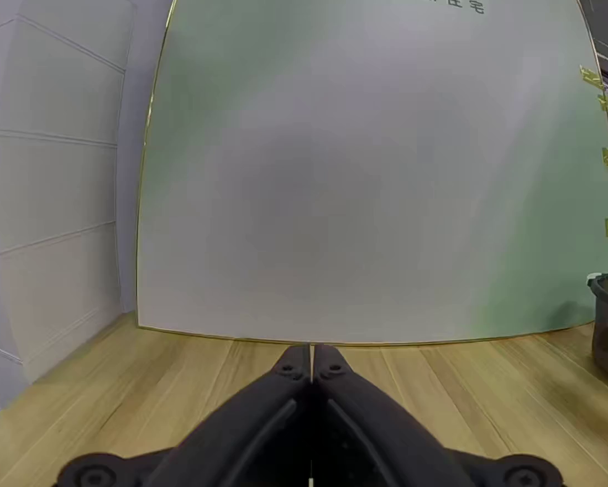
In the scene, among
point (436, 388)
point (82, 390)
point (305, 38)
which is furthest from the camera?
point (305, 38)

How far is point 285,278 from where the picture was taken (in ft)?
1.827

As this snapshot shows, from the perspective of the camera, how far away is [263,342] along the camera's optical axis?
56.4cm

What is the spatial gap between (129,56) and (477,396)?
870 mm

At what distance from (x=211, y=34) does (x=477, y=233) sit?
66.4 cm

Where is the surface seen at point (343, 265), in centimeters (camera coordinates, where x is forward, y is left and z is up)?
(55.8, -7.0, -4.0)

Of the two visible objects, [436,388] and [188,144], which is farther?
[188,144]

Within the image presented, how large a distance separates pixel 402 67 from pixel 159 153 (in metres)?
0.500

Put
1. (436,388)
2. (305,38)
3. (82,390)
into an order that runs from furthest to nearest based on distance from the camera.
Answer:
(305,38) > (436,388) > (82,390)

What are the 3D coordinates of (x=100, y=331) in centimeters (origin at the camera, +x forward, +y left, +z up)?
(51.1, 38.9, -17.6)

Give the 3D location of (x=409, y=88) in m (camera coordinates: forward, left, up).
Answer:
(0.539, -0.207, 0.300)

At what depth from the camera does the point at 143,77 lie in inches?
20.28

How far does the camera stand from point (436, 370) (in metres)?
0.481

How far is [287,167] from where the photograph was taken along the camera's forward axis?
54.3 cm

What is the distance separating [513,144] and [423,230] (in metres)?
0.291

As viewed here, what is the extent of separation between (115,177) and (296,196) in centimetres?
35.9

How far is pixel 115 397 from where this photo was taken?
13.82 inches

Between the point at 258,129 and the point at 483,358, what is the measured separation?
1.954 feet

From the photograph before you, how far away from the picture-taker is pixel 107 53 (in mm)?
427

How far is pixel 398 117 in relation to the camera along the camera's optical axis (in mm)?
543

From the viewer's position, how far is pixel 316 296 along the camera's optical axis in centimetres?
56.1

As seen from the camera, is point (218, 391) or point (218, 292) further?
point (218, 292)

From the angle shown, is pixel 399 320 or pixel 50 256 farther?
pixel 399 320
